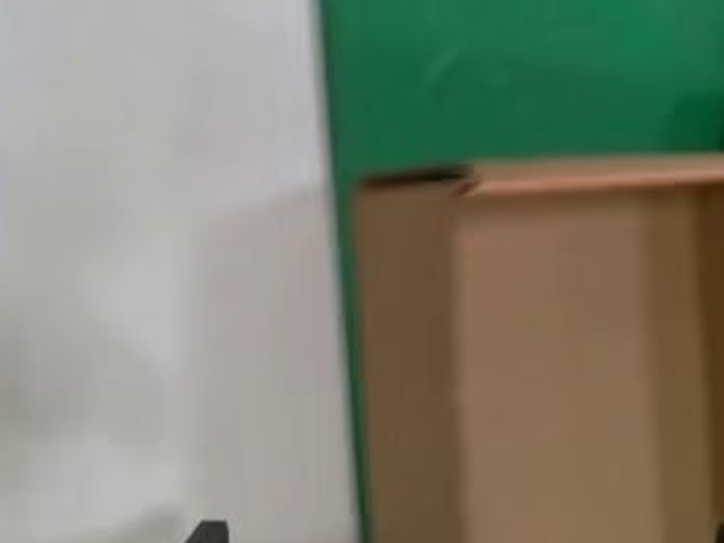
[request] Report the point-to-point distance between point (429, 231) and the box at (637, 425). Tell me briefly.
[reply] Looks like 5.6 inches.
[request] Between point (394, 298) and point (28, 188), which is at greater depth? Tell me briefly.
[reply] Point (394, 298) is more distant.
[request] Please determine how far apart point (263, 533) and point (311, 398) are. Tell me briefly.
[reply] Roughly 1.6 inches in a straight line.
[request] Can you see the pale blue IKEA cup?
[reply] nope
